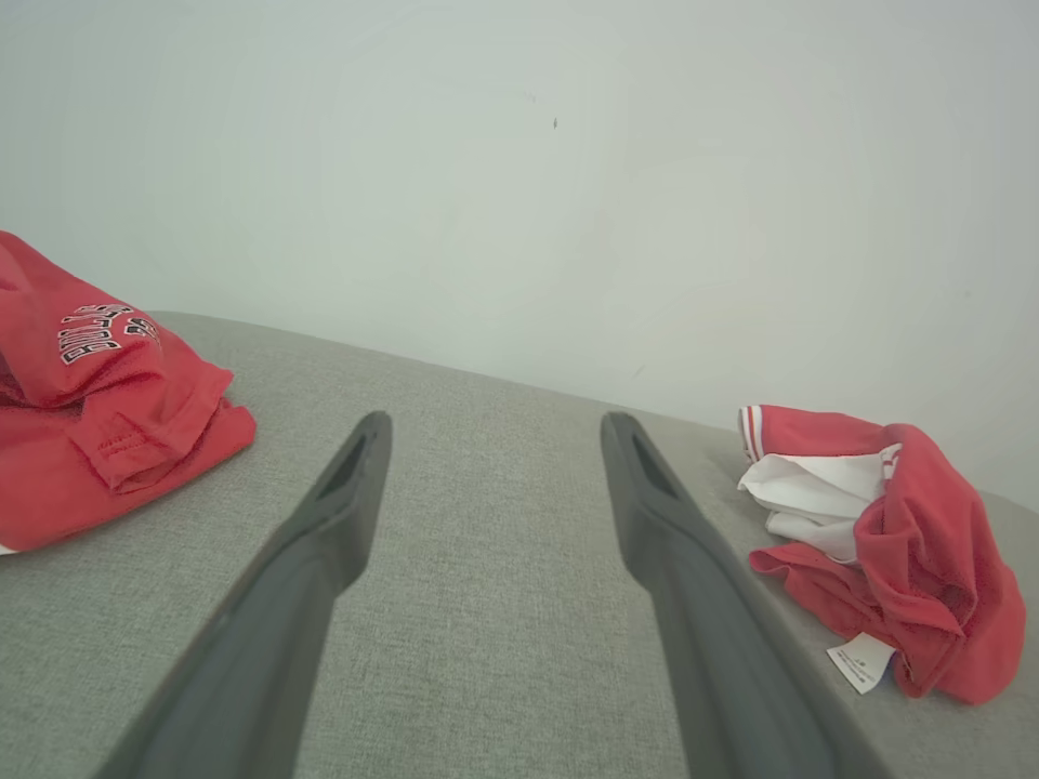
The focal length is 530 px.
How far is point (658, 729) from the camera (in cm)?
22.9
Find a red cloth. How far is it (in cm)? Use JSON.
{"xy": [929, 596], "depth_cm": 25.9}
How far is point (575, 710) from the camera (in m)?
0.228
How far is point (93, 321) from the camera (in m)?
0.277
